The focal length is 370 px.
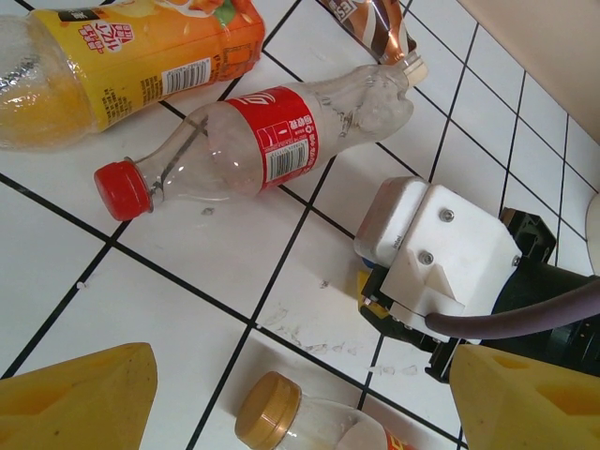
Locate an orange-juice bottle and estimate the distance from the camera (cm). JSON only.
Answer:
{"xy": [122, 56], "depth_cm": 19.1}

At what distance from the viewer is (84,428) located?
0.065m

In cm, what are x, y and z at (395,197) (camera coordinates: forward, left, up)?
(15.8, -4.1, 1.3)

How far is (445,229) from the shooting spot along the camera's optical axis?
0.156 metres

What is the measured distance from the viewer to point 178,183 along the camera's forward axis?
0.671 ft

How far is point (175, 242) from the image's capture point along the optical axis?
0.235 m

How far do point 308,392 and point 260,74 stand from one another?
0.805ft

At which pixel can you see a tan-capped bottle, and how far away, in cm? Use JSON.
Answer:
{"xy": [272, 412], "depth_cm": 19.2}

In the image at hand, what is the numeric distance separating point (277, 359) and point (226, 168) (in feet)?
0.421

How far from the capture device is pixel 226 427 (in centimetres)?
21.9

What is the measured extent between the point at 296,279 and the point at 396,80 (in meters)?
0.174

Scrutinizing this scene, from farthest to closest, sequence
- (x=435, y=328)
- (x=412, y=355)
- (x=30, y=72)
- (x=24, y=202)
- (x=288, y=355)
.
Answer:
1. (x=412, y=355)
2. (x=288, y=355)
3. (x=24, y=202)
4. (x=30, y=72)
5. (x=435, y=328)

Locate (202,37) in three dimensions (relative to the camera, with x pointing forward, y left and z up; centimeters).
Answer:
(21.8, 5.7, 11.2)

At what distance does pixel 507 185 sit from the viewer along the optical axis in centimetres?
42.4

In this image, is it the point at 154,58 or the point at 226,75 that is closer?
the point at 154,58

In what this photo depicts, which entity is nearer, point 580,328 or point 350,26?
point 580,328

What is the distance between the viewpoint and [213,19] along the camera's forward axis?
0.221 m

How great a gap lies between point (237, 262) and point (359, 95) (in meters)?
0.150

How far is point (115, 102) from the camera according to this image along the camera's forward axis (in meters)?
0.198

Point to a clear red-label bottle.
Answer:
[245,145]
